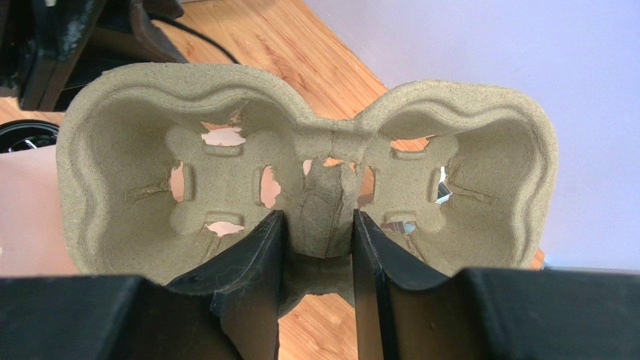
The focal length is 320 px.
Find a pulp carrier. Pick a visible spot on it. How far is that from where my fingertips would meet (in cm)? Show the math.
Where the fingertips would meet: pixel (314, 216), depth ≈ 14.9 cm
Pulp carrier: pixel (120, 157), depth ≈ 13.4 cm
Ahead = object depth - fingertip depth = 13.4 - 14.9 = -1.5 cm
Right of the fingertips ≈ -8.1 cm
Down from the fingertips ≈ -2.6 cm
Total distance = sqrt(ahead^2 + right^2 + down^2) = sqrt((-1.5)^2 + (-8.1)^2 + (-2.6)^2) = 8.6 cm
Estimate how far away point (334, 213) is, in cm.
12.0
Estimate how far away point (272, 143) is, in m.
0.147
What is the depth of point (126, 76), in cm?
11.4
